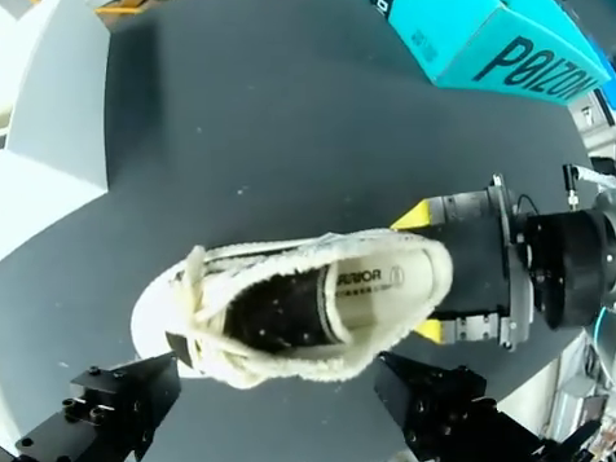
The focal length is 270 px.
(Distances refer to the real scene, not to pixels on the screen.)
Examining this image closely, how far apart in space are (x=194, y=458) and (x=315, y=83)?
16.88 inches

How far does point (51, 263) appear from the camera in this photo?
21.4cm

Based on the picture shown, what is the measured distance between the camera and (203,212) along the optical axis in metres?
0.237

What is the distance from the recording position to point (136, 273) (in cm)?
22.4

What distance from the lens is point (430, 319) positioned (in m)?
0.199

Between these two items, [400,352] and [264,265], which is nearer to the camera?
[264,265]

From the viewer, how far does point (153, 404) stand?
0.234ft

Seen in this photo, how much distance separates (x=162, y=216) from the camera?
23.3 centimetres

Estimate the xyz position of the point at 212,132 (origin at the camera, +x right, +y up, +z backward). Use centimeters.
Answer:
(-9.1, 9.9, -24.8)

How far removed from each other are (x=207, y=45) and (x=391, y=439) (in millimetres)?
496

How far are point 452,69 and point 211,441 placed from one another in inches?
18.81

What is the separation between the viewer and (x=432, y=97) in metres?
0.276

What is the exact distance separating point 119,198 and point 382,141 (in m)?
0.272

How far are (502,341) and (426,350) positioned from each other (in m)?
0.090

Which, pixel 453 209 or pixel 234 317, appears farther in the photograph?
pixel 453 209

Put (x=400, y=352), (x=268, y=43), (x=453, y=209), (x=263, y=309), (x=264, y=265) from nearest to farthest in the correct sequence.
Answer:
(x=264, y=265) < (x=263, y=309) < (x=453, y=209) < (x=400, y=352) < (x=268, y=43)

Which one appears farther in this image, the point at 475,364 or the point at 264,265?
the point at 475,364

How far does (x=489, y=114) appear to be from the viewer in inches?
11.15

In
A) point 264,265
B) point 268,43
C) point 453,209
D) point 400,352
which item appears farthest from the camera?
point 268,43

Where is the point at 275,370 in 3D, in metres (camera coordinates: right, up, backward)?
(-0.017, -0.077, -0.137)

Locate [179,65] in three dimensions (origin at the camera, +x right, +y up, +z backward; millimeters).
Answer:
(-143, 203, -256)

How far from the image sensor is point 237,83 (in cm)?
25.7

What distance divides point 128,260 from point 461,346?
1.152 feet
